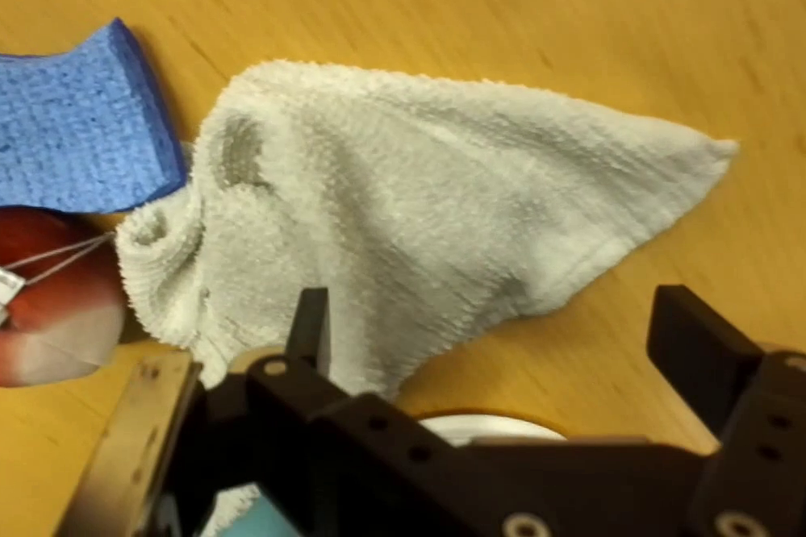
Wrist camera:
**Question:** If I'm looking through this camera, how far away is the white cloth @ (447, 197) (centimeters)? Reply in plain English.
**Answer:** Seen from the camera, the white cloth @ (447, 197) lies at a depth of 24.0 centimeters.

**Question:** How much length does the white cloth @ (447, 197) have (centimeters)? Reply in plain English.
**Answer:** Lengthwise, the white cloth @ (447, 197) comes in at around 20.7 centimeters.

